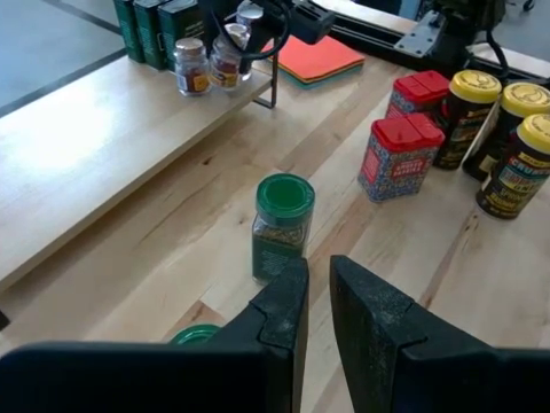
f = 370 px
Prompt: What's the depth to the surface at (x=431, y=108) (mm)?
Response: approx. 424 millimetres

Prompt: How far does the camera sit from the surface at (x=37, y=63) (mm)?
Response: approx. 2217 millimetres

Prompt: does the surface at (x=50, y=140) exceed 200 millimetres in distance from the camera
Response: yes

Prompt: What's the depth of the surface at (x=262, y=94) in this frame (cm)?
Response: approx. 54.1 centimetres

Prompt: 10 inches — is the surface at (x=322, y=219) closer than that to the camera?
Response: no

